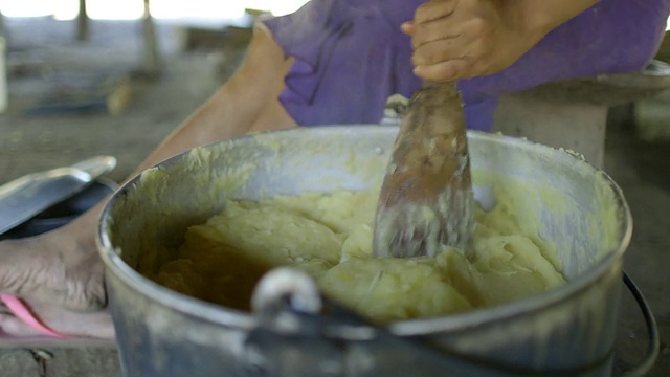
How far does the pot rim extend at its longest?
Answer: ~41.8 cm
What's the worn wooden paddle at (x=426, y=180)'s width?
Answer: ~9.1 cm
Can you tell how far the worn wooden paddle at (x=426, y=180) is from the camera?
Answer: ~110.2 cm
